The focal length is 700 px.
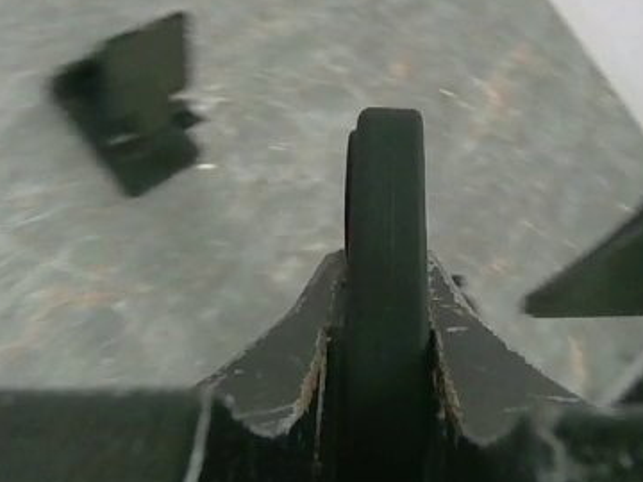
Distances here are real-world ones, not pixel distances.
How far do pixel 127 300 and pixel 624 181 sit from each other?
53.8 centimetres

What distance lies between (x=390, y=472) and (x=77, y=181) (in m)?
0.484

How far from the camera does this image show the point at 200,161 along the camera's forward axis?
1.882ft

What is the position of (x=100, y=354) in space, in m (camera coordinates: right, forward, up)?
(-0.148, 0.498, -0.076)

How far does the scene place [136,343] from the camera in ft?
1.671

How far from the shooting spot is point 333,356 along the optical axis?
10.1 centimetres

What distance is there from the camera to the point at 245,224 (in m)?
0.569

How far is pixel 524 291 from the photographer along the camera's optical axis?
2.118ft

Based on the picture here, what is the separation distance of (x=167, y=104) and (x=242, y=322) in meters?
0.170

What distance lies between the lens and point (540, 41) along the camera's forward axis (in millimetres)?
781

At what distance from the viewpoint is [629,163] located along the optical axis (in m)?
0.764

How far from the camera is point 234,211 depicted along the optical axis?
1.867 feet

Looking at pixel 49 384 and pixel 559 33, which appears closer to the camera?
pixel 49 384

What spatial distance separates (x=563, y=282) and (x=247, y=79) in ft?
1.244

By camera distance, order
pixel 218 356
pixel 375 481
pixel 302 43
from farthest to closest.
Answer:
pixel 302 43
pixel 218 356
pixel 375 481

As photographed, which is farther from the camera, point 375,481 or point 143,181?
point 143,181

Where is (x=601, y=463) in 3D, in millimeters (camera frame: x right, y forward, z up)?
(13, 32, -10)

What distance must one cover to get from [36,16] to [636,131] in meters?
0.640

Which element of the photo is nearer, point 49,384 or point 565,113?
point 49,384

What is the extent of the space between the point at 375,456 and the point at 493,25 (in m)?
0.744

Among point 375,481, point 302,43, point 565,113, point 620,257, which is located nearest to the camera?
point 375,481

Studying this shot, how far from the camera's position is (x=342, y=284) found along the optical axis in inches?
4.83

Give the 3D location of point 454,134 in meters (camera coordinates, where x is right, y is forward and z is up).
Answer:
(0.132, 0.681, 0.105)
